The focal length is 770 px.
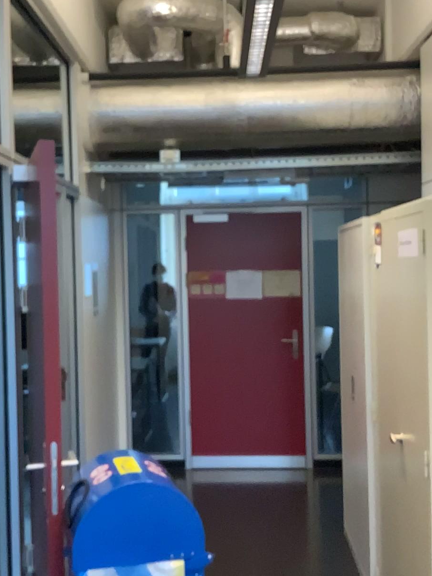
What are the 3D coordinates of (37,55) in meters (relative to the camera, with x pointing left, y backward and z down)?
(1.05, -4.45, -1.37)

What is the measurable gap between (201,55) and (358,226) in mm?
1722

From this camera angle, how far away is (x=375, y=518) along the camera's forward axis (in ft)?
12.3

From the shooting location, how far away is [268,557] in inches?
170

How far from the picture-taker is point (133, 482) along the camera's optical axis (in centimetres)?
216

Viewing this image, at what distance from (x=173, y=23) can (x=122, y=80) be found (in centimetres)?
48

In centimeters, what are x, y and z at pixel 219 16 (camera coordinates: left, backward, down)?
(-2, -490, -174)

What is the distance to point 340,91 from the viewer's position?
4842mm

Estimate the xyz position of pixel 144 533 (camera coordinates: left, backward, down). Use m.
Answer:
(0.20, -2.15, 0.69)

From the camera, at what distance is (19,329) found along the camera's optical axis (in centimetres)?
328

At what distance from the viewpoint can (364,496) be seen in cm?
394

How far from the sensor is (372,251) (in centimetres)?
371

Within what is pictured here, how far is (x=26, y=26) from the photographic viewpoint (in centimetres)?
412

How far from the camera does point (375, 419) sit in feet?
12.3
